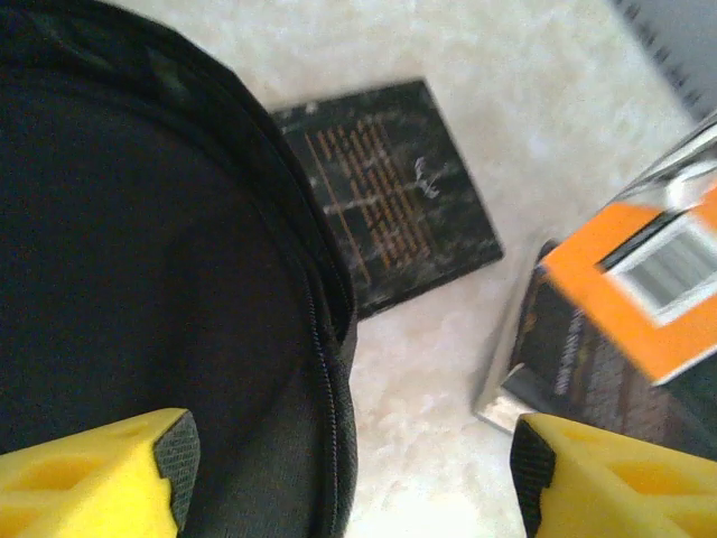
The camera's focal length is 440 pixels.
Which one is less deep in the scene, the marbled green book at (387, 207) or pixel (696, 138)?

Pixel (696, 138)

What depth would a depth sensor at the camera report for pixel (257, 295)? Report lengths in metres.

About 0.247 meters

Where along the depth axis is pixel (520, 393), counting from the camera? Report lengths in metres.

About 0.277 meters

how far away is pixel (268, 381) from the camera in this shot
Report lengths in metres.

About 0.237 meters

How far back from the lens is pixel (506, 73)? Report lengths in metres.

About 0.372 meters

Distance between the marbled green book at (387, 207) and pixel (629, 265) please
Report lengths in metres.

About 0.152 meters

What is the true 3D distance from pixel (696, 138) to pixel (268, 381)? Report lengths in metres.

About 0.216 meters

